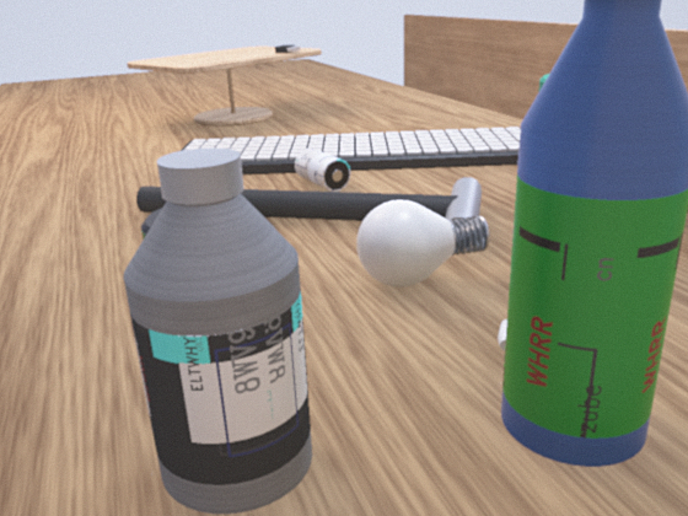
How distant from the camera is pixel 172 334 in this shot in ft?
0.75

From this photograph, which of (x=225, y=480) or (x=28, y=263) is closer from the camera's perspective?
(x=225, y=480)

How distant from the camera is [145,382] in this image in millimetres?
251

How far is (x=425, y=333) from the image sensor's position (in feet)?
1.26

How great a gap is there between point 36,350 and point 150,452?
135mm

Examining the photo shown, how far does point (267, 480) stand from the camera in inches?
10.14

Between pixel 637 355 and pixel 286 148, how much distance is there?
0.57 m

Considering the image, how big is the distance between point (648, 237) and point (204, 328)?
163mm

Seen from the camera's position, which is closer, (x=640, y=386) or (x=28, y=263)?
(x=640, y=386)

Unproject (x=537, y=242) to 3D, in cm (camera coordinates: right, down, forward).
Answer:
(7.6, -0.6, 25.3)

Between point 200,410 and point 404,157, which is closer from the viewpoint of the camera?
point 200,410

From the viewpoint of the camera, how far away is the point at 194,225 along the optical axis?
228mm

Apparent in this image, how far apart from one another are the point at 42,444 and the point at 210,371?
0.13 meters

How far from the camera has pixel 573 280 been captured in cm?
24.7

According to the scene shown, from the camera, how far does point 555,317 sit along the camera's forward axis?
0.26 metres

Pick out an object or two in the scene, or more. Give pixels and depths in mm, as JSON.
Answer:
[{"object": "keyboard", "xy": [377, 149], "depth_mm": 745}, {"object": "battery", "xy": [322, 170], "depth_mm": 644}, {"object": "bottle", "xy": [598, 227], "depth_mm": 235}]

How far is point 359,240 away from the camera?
1.412 ft

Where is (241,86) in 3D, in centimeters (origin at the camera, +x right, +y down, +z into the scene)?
(-22.1, -37.0, 139.2)
